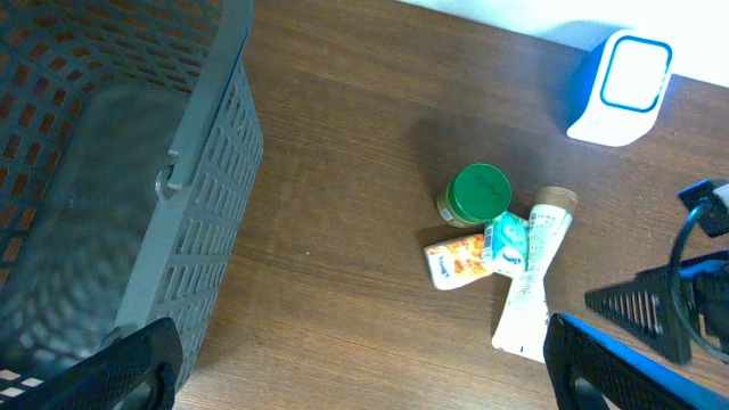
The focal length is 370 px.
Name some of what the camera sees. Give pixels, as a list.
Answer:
- grey mesh basket (114, 171)

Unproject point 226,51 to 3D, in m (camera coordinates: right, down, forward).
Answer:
(-0.085, -0.093, 0.222)

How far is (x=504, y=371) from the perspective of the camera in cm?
46.8

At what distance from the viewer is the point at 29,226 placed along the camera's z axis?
42.9 cm

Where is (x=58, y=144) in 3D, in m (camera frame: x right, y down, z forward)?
(-0.373, -0.075, 0.442)

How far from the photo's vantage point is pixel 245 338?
1.512 ft

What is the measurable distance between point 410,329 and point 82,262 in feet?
1.337

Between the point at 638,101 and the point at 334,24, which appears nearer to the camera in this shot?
the point at 638,101

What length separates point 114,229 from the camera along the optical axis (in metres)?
0.446

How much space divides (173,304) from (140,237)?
8.38 inches

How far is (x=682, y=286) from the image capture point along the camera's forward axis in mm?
261

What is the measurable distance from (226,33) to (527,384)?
0.503 metres

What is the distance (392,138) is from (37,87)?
41.1cm

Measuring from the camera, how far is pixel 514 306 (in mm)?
460

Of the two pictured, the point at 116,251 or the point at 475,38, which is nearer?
the point at 116,251

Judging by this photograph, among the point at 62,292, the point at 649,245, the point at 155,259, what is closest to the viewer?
the point at 155,259

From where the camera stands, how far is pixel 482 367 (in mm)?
468

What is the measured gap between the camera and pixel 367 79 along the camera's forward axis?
52.6 centimetres
